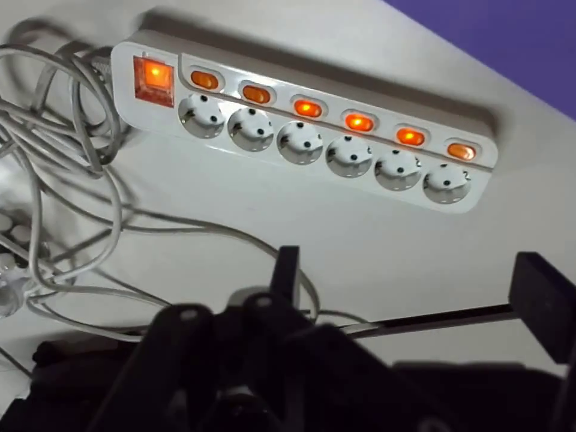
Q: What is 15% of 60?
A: 15% of 60 is 9.
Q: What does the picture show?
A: A white power strip with six empty sockets and orange switches lies on a pale surface beside a tangle of light-coloured cable, with dark gripper parts in the foreground.
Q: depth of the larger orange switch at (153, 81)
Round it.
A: Roughly 35 centimetres
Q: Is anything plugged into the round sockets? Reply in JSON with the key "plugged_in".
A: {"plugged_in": false}
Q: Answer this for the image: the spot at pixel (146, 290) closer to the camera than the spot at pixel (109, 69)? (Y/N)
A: N
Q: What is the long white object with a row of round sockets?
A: A power strip
